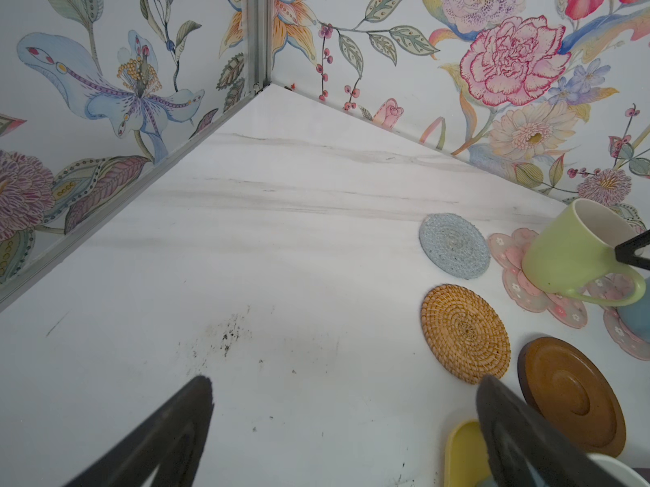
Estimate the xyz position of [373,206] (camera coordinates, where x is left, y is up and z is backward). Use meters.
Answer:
(-0.073, 0.052, -0.398)

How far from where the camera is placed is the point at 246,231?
334 millimetres

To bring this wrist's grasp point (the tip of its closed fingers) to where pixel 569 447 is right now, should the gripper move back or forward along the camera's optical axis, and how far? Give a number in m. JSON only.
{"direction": "back", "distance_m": 0.035}

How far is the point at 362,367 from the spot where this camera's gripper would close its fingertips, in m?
0.18

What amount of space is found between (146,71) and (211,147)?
10.9 centimetres

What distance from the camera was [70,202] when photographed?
33.9 cm

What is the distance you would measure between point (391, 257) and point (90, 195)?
38.0 cm

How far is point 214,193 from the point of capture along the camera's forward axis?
358mm

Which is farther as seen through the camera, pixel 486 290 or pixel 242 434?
pixel 486 290

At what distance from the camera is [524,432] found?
0.07 metres

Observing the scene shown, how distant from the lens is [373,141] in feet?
1.63

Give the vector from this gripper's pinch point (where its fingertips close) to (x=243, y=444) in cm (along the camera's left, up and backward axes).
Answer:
(6.8, -9.6, -12.5)

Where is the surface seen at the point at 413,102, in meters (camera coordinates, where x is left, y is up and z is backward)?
(-0.177, 0.262, -0.524)

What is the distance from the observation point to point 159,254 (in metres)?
0.30

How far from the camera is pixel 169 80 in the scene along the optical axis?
0.40 meters

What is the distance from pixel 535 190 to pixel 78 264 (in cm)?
74.4

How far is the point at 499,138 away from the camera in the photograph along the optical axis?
0.51m

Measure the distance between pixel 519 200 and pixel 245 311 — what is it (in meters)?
0.50

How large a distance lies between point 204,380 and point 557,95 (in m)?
0.63

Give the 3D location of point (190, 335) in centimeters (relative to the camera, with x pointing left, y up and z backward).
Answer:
(11.9, -7.7, -25.9)

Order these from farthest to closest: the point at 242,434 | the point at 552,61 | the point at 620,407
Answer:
1. the point at 552,61
2. the point at 620,407
3. the point at 242,434

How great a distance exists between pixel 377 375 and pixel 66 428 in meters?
0.24

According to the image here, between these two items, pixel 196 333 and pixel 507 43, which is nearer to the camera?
pixel 196 333

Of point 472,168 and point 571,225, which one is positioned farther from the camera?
point 472,168

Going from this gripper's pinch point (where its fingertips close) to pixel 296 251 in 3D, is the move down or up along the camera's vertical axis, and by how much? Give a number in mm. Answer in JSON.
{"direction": "up", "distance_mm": 40}

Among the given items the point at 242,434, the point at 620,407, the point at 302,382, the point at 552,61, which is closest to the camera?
the point at 242,434

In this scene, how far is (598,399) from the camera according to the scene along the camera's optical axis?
0.28 m
